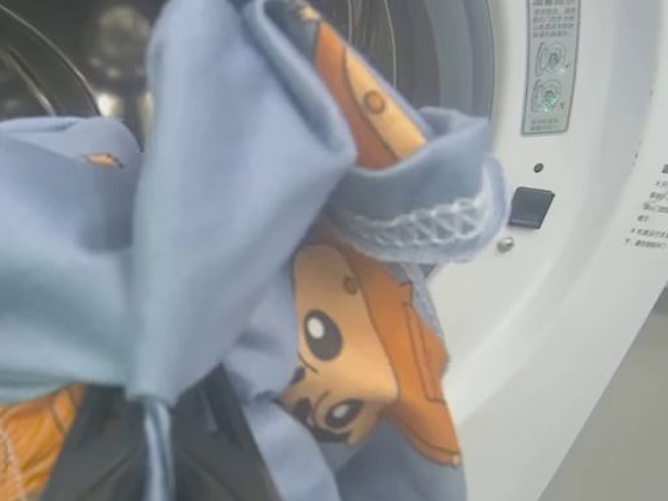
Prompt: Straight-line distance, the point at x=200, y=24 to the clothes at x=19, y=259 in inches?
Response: 1.5 inches

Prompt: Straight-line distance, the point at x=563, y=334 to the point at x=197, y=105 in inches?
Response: 14.4 inches

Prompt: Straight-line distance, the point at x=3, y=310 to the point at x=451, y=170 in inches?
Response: 2.6 inches

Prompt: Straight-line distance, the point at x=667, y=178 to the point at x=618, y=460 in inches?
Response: 31.3 inches

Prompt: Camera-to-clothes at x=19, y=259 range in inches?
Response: 2.9 inches

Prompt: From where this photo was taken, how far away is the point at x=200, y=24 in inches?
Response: 3.2 inches

